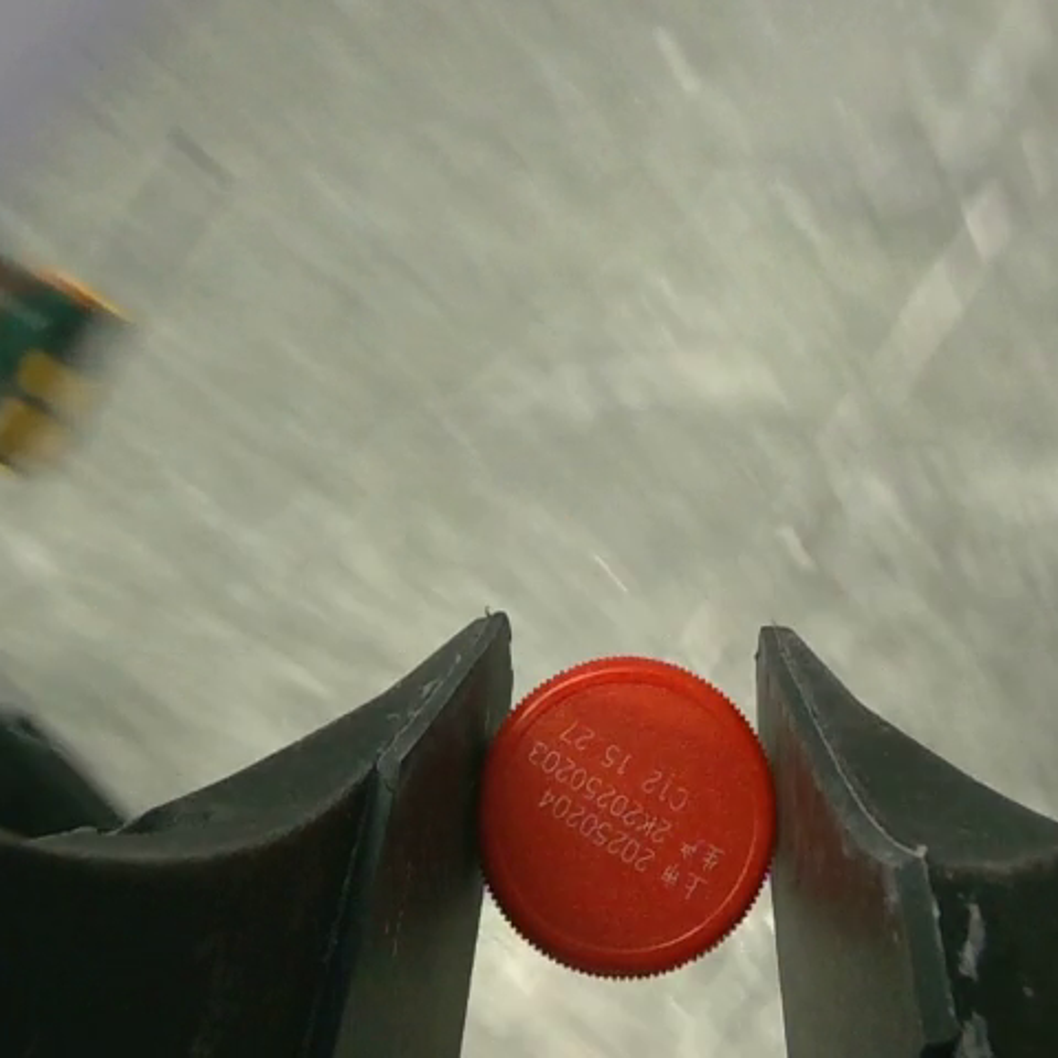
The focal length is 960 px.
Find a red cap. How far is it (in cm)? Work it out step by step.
Pixel: (629, 794)
Edge pixels: (628, 657), (628, 975)
Span in pixels = 975 - 657 = 318 px
Actual span ~ 3.7 cm
Distance from the camera = focal length * actual span / span in pixels = 960 * 3.7 / 318 = 11.2 cm
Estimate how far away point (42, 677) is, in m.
0.439
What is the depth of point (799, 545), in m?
0.381
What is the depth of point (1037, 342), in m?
0.386
